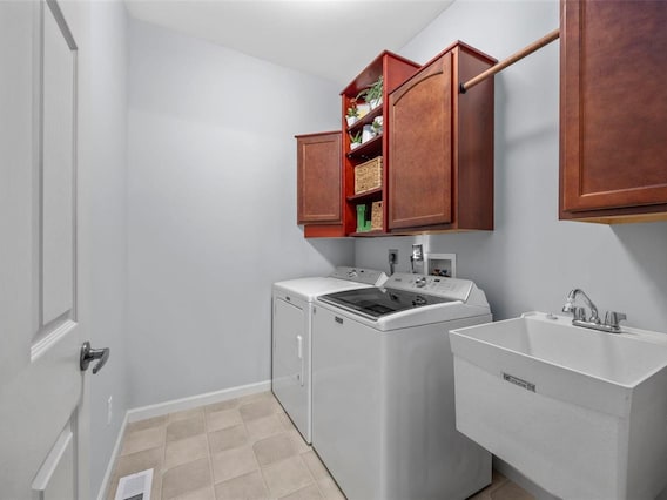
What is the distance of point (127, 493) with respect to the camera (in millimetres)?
1518

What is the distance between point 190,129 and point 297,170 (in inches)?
35.0

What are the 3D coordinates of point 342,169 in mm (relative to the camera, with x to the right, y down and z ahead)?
(75, -666, 2417)

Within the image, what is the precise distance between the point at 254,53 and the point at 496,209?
2289 mm

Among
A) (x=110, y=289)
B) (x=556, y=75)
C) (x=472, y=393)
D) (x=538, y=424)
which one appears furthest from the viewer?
(x=110, y=289)

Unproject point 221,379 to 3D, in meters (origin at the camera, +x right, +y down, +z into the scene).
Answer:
(-0.92, 1.06, 2.41)

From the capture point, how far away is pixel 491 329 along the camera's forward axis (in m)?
1.26

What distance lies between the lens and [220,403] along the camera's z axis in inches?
93.8

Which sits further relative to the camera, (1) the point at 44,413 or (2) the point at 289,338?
(2) the point at 289,338

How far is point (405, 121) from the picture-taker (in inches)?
68.0

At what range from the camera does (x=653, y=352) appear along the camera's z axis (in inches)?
38.4

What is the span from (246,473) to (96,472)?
0.70 m

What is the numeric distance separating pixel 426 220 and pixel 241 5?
1.90m

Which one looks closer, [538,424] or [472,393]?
[538,424]

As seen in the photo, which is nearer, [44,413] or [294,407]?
[44,413]

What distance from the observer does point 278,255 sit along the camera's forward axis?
264 cm

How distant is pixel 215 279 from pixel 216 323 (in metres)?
0.36

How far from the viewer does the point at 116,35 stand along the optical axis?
175 centimetres

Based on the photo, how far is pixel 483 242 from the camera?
170 cm

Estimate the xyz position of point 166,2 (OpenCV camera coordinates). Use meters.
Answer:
(-1.12, -1.65, 1.97)

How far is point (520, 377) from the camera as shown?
2.96 feet

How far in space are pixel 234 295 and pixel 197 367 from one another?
2.04 ft

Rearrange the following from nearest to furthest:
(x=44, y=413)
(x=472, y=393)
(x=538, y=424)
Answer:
1. (x=44, y=413)
2. (x=538, y=424)
3. (x=472, y=393)
